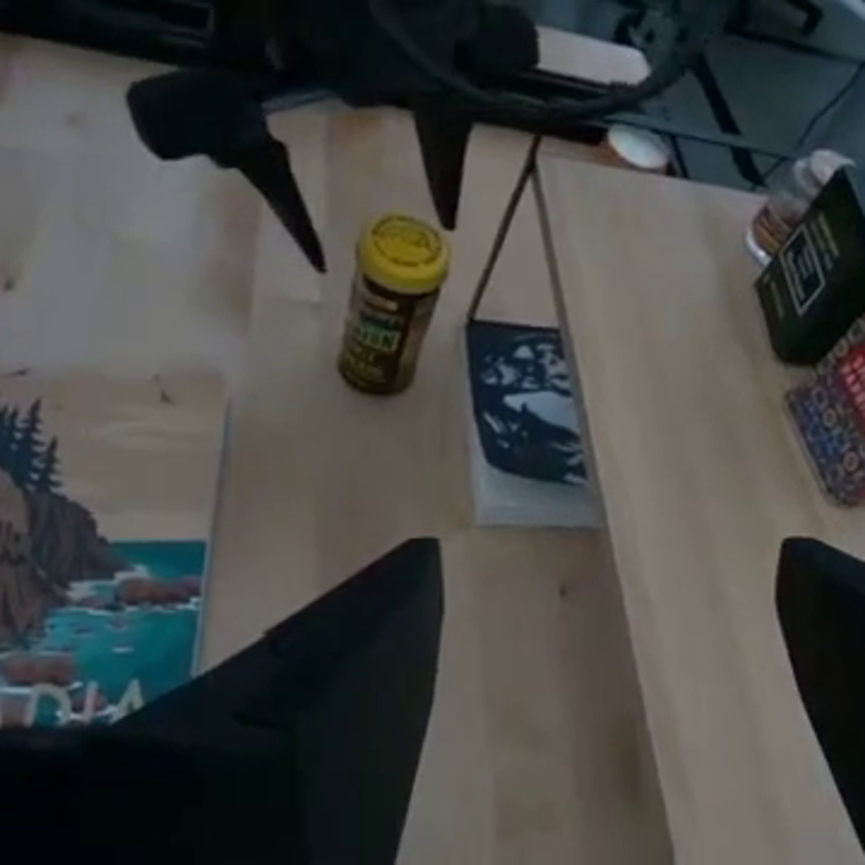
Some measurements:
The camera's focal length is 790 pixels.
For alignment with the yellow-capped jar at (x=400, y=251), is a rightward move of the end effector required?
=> No.
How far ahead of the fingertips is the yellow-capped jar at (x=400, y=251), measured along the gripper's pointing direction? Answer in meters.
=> The yellow-capped jar at (x=400, y=251): 0.323m.
